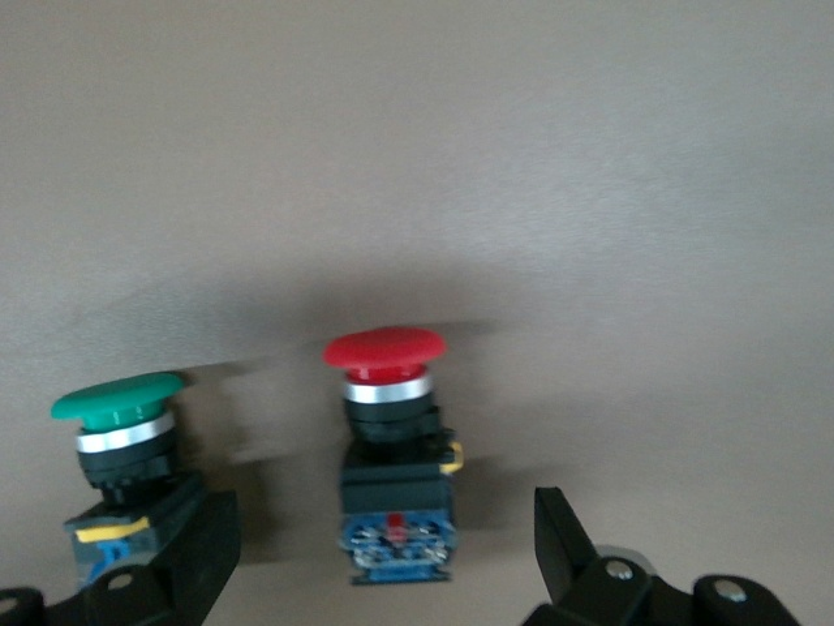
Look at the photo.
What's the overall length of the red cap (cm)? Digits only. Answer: 3.7
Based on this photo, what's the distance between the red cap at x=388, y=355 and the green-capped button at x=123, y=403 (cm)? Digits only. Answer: 8.9
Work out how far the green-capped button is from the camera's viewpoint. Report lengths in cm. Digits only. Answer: 16.4
